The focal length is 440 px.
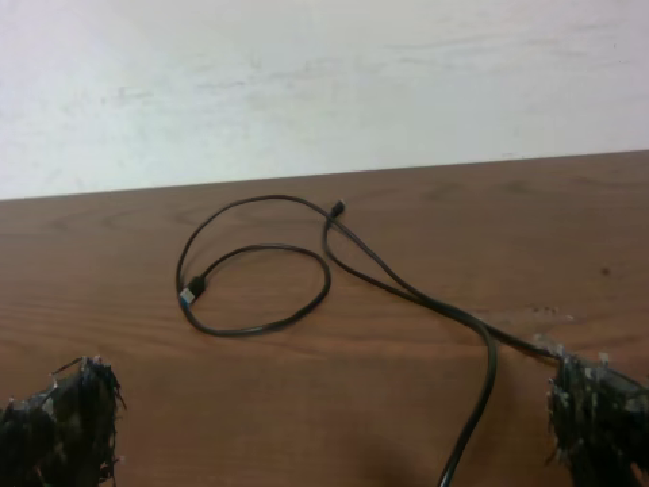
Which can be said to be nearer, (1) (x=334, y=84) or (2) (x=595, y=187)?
(2) (x=595, y=187)

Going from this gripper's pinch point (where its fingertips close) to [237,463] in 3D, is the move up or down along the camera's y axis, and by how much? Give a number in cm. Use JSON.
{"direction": "down", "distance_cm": 10.0}

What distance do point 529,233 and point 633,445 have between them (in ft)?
1.271

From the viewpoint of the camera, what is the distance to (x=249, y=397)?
1.010ft

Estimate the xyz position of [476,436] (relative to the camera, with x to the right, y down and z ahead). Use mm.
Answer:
(90, 114, 258)

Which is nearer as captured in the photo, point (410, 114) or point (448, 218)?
point (448, 218)

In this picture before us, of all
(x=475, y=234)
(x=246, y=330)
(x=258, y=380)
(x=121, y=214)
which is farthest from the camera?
(x=121, y=214)

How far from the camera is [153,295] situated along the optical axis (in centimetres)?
43.2

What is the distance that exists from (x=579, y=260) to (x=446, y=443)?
0.715ft

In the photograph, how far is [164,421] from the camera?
0.986 ft

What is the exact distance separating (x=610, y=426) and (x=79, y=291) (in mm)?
493

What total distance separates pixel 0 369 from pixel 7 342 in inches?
1.49

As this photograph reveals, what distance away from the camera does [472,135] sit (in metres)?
0.553

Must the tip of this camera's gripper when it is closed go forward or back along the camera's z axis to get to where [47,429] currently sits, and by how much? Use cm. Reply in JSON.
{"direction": "back", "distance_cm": 2.4}

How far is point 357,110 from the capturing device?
21.94 inches

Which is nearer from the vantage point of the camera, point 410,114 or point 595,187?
point 595,187

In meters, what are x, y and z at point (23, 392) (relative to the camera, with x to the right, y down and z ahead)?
(-0.238, 0.118, 0.344)

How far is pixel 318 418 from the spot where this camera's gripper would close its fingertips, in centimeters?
20.6

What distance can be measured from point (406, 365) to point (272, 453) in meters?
0.108

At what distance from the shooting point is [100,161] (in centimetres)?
66.0

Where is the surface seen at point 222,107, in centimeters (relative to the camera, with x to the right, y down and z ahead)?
(-13.6, -18.1, 58.4)

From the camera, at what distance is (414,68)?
1.705 ft

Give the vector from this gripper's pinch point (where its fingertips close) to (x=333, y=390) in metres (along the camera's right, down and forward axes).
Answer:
(0.007, 0.067, 0.208)

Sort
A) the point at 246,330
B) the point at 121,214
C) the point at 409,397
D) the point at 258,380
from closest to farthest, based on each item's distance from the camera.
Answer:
the point at 409,397 < the point at 258,380 < the point at 246,330 < the point at 121,214

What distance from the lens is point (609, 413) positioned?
0.077m

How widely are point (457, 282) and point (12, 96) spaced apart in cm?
66.3

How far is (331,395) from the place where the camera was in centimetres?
29.8
